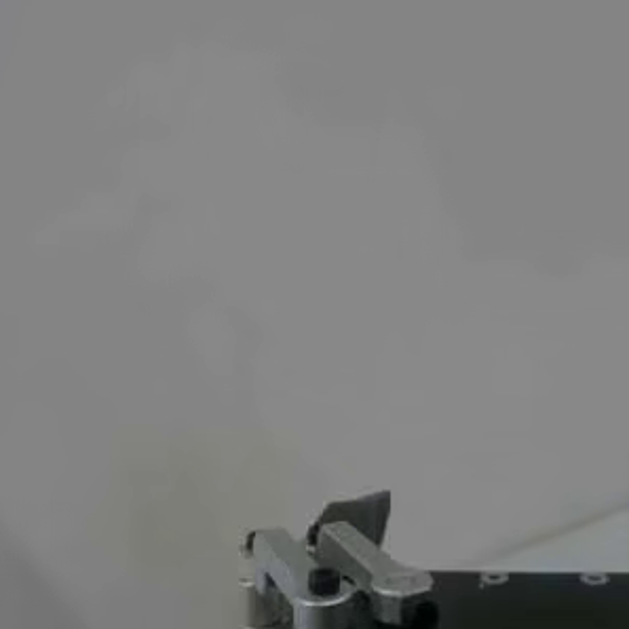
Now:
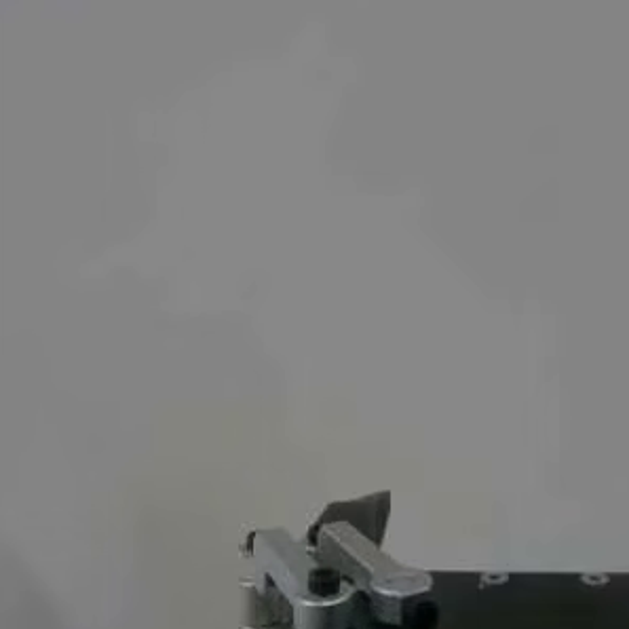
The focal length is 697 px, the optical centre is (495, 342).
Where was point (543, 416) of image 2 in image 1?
[522, 361]
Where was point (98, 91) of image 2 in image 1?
[55, 32]
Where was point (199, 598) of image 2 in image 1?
[183, 548]
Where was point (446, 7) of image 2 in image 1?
out of view
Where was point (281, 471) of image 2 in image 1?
[261, 421]
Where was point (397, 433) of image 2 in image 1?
[377, 380]
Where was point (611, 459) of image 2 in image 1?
[590, 402]
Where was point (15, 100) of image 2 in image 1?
out of view
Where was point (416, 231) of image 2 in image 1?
[391, 175]
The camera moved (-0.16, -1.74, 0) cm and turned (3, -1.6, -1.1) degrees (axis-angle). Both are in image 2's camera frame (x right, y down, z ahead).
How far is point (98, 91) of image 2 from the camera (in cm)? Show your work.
Same point in image 1: (55, 32)
Lens distortion: too large to triangulate
Depth ≈ 57.7 cm
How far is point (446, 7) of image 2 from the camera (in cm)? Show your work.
Same point in image 1: out of view, so can't triangulate
Depth ≈ 59.6 cm
